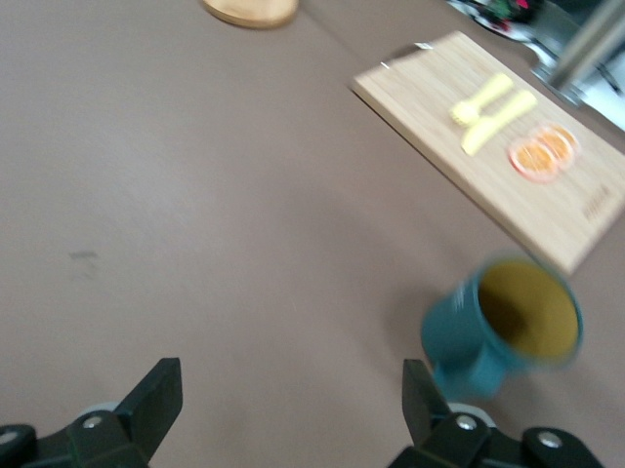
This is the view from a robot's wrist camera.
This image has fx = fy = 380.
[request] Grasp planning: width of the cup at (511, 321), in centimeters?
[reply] Just about 7.0 centimeters.
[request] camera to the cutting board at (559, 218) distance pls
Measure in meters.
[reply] Estimated at 0.421 meters.
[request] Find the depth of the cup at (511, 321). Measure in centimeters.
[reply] Around 30.8 centimeters.
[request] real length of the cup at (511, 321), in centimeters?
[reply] That's around 12.0 centimeters.
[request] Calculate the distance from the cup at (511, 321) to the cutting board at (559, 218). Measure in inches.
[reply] ~7.2 inches
